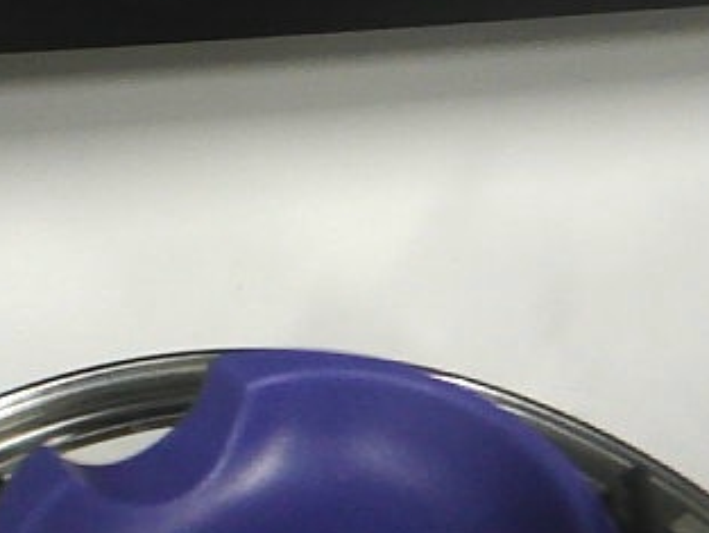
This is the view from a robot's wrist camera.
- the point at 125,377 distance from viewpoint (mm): 206
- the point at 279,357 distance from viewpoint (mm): 130
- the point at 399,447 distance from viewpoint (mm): 126
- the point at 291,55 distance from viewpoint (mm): 407
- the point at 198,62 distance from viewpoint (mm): 394
